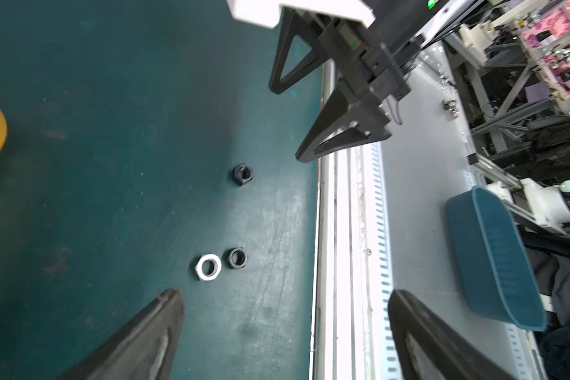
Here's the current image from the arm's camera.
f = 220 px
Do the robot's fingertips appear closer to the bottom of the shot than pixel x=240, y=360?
No.
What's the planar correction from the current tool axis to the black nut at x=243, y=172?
Shift 56 millimeters left and 33 millimeters down.
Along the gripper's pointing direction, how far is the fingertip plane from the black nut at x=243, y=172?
194 millimeters from the fingertips.
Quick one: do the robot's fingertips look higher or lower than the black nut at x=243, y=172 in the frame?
The robot's fingertips are lower in the frame.
